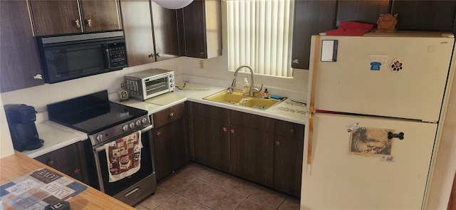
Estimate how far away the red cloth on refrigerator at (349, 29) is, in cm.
210.2
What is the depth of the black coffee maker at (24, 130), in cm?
213.5
